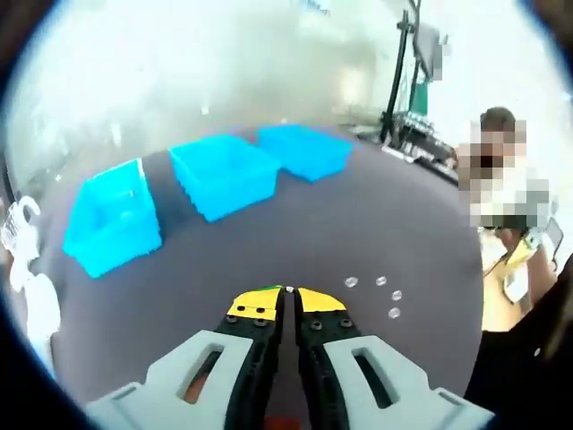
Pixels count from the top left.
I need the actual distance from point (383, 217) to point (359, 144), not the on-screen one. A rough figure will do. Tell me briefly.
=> Around 39 cm.
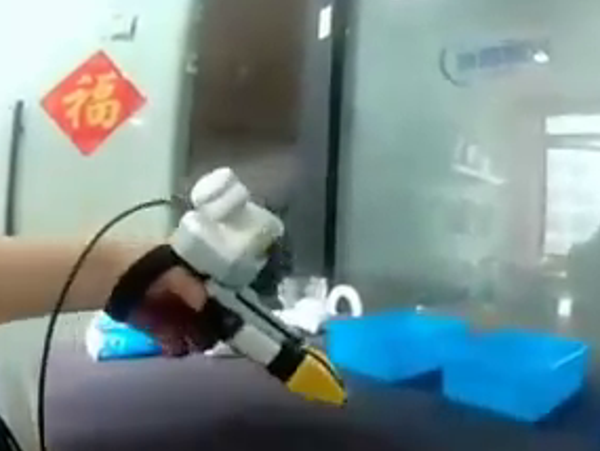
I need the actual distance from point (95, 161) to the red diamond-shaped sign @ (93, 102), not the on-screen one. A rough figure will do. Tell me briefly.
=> Around 25 cm.
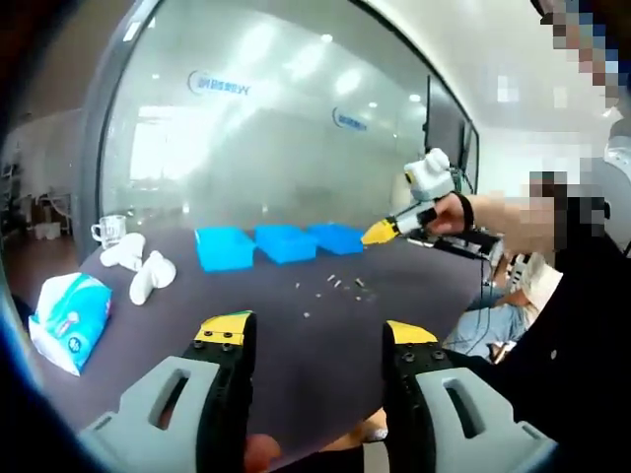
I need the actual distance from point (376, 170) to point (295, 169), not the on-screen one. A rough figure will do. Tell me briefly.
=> Around 52 cm.
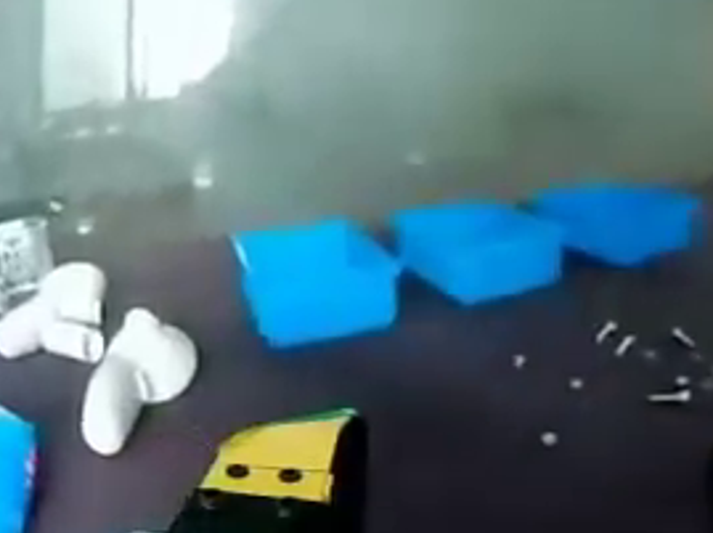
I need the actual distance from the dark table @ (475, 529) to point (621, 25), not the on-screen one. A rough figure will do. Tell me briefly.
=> Around 91 cm.
